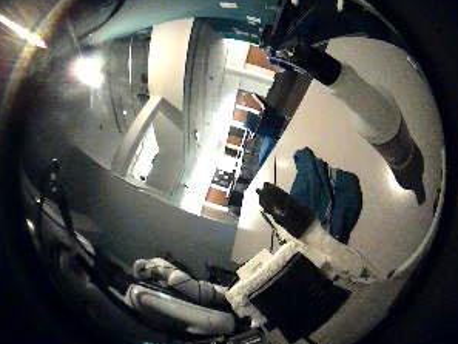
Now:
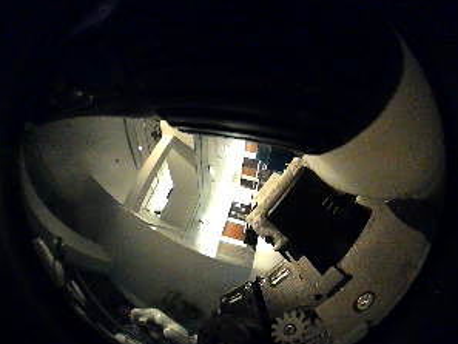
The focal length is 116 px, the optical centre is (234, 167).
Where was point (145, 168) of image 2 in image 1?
[132, 131]
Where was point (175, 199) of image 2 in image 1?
[160, 163]
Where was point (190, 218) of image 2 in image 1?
[175, 182]
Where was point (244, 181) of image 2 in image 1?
[229, 150]
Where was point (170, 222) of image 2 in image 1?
[156, 186]
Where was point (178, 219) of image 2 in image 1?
[163, 183]
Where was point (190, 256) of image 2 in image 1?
[177, 216]
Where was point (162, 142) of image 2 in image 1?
[150, 104]
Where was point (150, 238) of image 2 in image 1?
[137, 200]
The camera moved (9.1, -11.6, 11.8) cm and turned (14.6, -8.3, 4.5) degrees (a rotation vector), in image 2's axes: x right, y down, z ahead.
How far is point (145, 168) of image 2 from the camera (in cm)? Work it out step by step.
Match in image 1: (132, 131)
Lens distortion: too large to triangulate
Depth by eye ≈ 268.5 cm
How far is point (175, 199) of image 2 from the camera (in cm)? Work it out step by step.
Match in image 1: (160, 163)
Lens distortion: too large to triangulate
Depth by eye ≈ 359.2 cm
